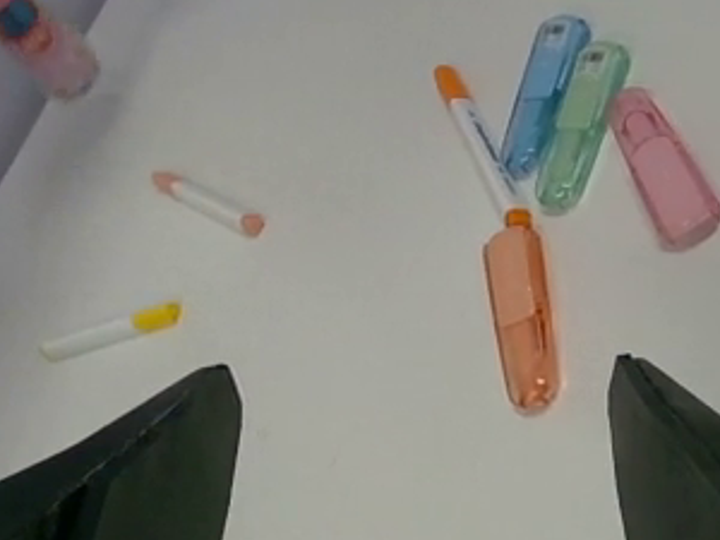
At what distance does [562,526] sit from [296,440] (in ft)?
0.508

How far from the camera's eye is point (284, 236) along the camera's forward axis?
1.772ft

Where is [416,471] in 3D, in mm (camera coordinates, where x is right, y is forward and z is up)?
(25, 412, -87)

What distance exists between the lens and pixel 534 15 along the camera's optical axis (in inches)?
19.23

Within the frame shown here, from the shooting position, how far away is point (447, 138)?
1.608 ft

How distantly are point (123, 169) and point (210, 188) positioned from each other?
0.360 feet

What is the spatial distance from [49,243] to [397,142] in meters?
0.316

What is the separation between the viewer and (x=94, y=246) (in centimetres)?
66.5

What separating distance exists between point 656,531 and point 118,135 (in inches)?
25.68

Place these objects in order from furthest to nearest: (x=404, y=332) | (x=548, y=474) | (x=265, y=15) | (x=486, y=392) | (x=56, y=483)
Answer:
(x=265, y=15), (x=404, y=332), (x=486, y=392), (x=548, y=474), (x=56, y=483)

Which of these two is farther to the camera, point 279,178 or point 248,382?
point 279,178

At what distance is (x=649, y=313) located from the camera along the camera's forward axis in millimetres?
371

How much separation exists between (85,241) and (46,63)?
0.400 ft

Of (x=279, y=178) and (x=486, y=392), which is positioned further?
(x=279, y=178)

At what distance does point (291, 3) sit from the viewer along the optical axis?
64.4 centimetres

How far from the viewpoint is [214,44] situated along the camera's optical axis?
26.95 inches

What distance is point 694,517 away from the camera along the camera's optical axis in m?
0.094

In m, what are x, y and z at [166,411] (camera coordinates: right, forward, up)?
(-0.024, 0.121, -0.018)

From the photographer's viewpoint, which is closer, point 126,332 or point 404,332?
point 404,332

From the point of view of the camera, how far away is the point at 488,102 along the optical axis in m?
0.482

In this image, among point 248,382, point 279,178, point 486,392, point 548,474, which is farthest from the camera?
point 279,178

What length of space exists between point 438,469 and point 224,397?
0.276 m

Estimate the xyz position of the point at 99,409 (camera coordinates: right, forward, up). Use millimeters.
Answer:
(-153, 580, -82)
